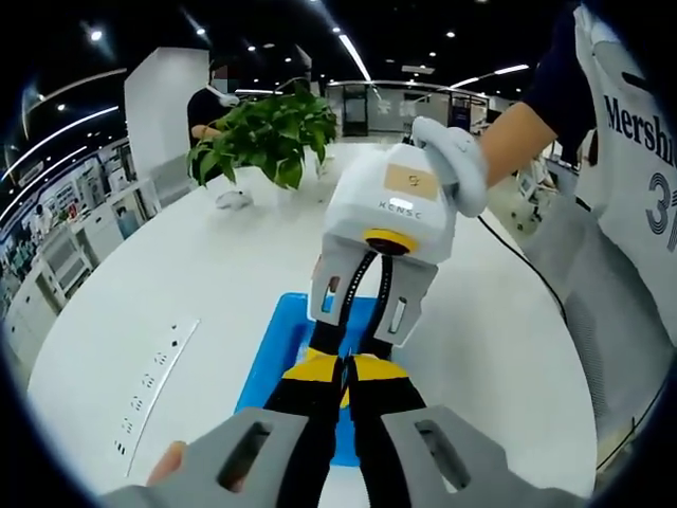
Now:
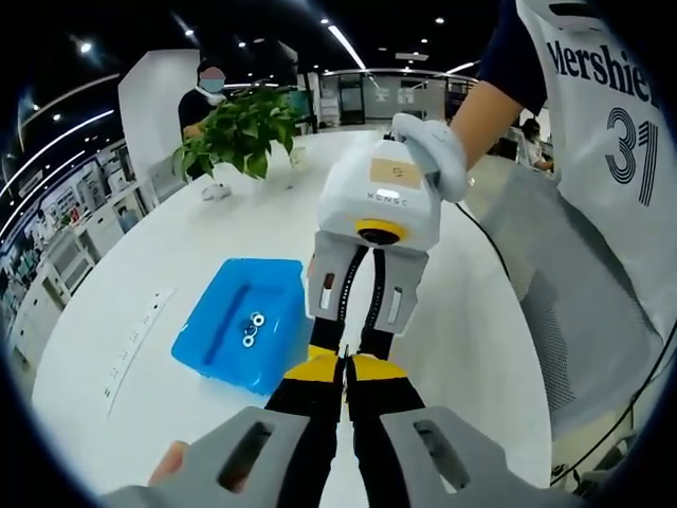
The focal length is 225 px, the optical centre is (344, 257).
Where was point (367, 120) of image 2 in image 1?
[370, 132]
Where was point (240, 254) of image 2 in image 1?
[282, 279]
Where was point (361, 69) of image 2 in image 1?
[366, 80]
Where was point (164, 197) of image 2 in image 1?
[167, 200]
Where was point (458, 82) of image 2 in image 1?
[461, 96]
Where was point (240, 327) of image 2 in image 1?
hidden
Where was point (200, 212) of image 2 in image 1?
[215, 221]
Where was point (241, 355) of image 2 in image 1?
hidden
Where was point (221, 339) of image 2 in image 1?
hidden
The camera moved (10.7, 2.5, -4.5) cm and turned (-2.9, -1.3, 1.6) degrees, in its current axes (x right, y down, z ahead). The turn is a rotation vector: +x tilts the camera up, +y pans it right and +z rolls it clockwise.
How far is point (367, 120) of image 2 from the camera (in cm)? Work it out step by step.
Same point in image 1: (370, 132)
Lens distortion: too large to triangulate
Estimated depth: about 565.0 cm
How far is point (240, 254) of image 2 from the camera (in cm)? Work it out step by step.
Same point in image 1: (282, 279)
Lens distortion: too large to triangulate
Estimated depth: about 39.3 cm
